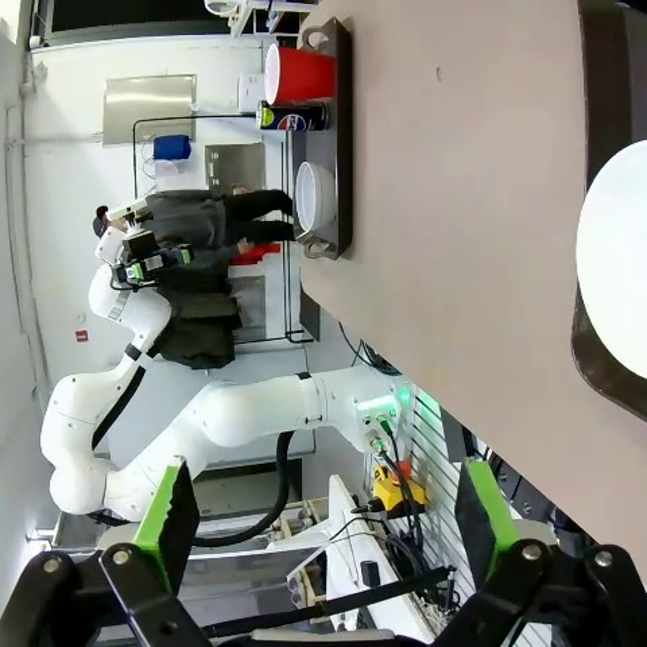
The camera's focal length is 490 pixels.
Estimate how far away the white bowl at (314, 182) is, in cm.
78.9
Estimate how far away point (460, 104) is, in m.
0.416
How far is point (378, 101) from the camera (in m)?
0.594
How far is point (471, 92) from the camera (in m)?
0.395
